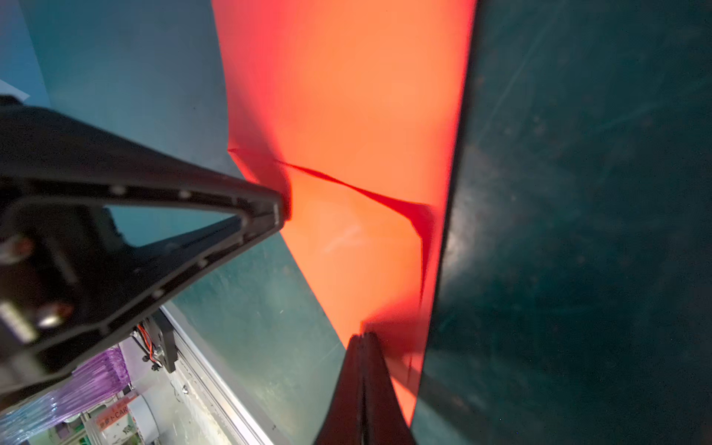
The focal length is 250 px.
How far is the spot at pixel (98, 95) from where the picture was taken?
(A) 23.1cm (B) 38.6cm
(A)
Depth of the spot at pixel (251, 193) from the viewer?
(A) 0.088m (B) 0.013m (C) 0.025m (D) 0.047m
(A)
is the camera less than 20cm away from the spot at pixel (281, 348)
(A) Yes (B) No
(A)
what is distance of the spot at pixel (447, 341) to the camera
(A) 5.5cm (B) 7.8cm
(B)
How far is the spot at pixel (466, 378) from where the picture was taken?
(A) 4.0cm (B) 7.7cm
(B)
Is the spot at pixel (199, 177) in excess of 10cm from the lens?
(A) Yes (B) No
(B)
